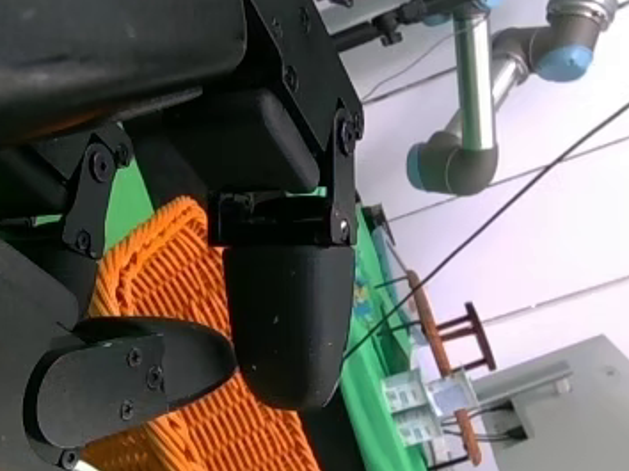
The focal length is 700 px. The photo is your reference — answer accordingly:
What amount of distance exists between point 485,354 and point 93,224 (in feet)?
3.86

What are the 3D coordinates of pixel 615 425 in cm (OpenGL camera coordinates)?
(58.2, -37.0, -137.5)

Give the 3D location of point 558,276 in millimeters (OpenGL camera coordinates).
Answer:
(727, -123, -2128)

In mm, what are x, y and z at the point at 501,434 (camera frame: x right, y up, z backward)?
(400, -428, -1507)

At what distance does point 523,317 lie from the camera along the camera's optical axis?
217.9 cm

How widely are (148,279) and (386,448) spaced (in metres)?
0.62

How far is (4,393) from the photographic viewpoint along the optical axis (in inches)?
3.43

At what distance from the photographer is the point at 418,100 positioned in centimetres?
202.3

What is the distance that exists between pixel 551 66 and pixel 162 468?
1.60 meters

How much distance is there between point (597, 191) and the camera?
82.11 inches

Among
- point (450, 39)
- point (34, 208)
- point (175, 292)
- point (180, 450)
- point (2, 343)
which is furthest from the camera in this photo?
point (450, 39)

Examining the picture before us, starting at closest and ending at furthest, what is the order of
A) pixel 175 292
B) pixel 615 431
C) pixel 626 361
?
pixel 175 292
pixel 615 431
pixel 626 361

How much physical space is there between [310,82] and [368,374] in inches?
34.18

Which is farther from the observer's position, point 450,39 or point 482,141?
point 450,39

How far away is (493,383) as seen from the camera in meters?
1.64

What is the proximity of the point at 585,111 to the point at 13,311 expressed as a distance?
2146 millimetres

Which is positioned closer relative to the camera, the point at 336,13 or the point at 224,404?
the point at 224,404

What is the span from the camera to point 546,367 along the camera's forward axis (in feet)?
5.22

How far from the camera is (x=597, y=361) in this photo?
1594mm

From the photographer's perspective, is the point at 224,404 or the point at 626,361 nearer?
the point at 224,404

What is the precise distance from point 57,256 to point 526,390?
5.112 ft

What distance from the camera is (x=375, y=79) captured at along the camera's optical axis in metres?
2.01

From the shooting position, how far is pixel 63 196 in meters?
0.13
